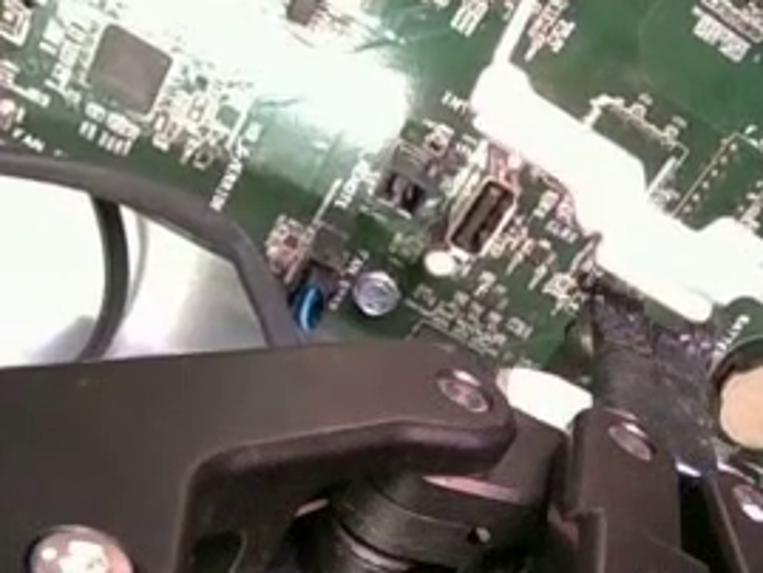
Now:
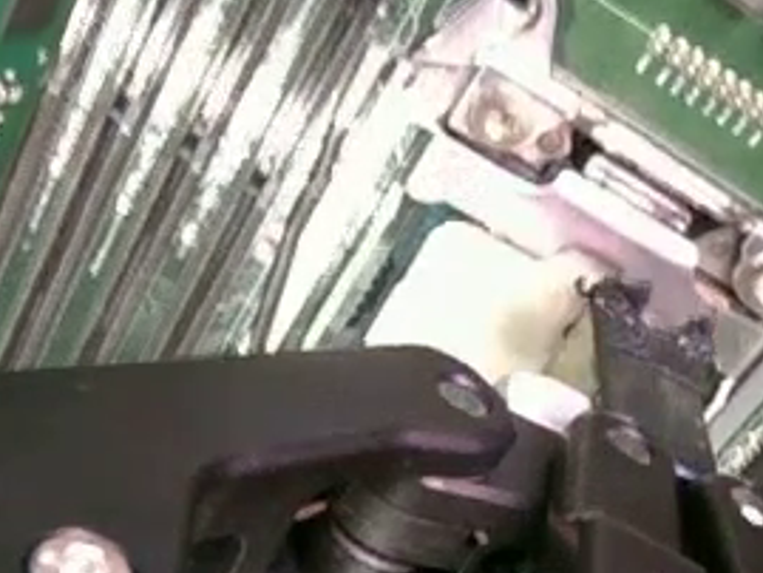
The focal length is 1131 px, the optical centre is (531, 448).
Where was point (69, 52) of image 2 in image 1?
out of view
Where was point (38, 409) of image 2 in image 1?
on the gripper
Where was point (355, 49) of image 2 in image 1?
out of view
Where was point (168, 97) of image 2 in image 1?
out of view
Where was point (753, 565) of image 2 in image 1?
on the gripper
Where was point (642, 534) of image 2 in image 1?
on the gripper
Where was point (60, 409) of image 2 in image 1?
on the gripper
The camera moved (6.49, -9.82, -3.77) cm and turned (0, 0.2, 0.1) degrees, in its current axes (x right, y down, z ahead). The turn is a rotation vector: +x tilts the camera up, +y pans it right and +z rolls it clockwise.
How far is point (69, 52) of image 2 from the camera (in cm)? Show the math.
Match in image 1: out of view, so can't triangulate
Depth ≈ 14.8 cm
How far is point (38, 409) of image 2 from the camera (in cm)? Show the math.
Match in image 1: it moves with the camera, so can't triangulate
Depth ≈ 8.1 cm
